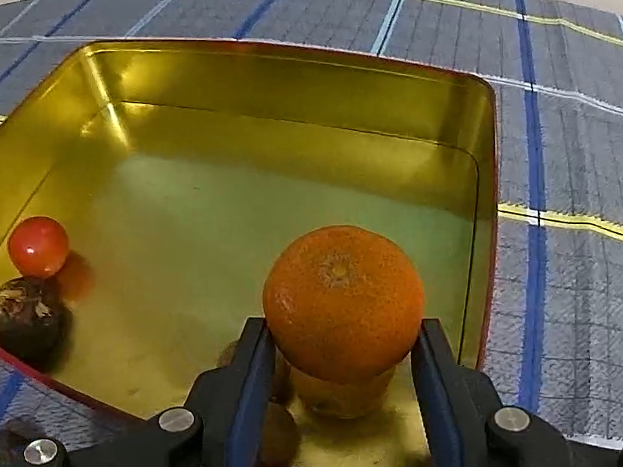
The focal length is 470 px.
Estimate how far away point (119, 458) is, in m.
0.063
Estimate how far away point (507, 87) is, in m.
0.277
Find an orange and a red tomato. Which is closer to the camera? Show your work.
Orange: at (342, 299), depth: about 10.3 cm
Red tomato: at (36, 244), depth: about 17.3 cm
Comparison: 10.3 < 17.3
Closer: orange
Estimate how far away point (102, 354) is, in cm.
16.9
